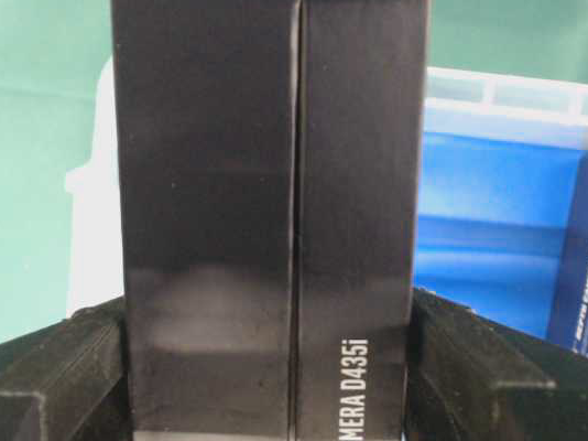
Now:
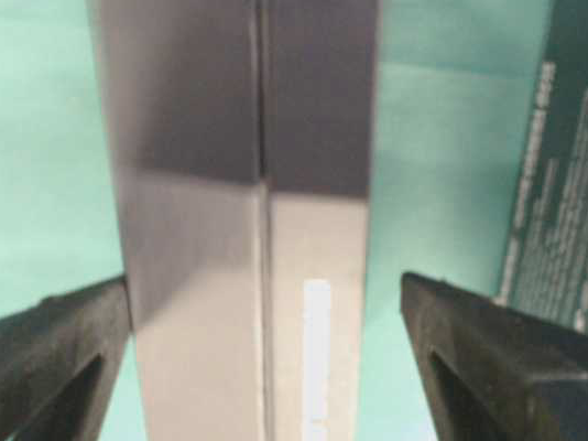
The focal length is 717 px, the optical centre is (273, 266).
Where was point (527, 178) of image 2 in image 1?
out of view
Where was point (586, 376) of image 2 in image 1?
on the gripper
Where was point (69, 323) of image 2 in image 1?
on the gripper
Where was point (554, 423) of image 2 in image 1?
on the gripper
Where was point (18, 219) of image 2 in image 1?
out of view
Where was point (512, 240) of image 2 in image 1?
out of view
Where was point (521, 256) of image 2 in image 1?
out of view
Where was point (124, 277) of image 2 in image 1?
on the gripper
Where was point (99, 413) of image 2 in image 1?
on the gripper
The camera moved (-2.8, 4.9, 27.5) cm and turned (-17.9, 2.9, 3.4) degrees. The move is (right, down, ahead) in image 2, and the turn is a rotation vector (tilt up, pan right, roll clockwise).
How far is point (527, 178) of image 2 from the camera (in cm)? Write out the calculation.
Match in image 1: out of view, so can't triangulate
Estimated depth ≈ 21.9 cm
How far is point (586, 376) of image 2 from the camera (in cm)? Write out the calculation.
Match in image 1: it moves with the camera, so can't triangulate
Estimated depth ≈ 9.2 cm
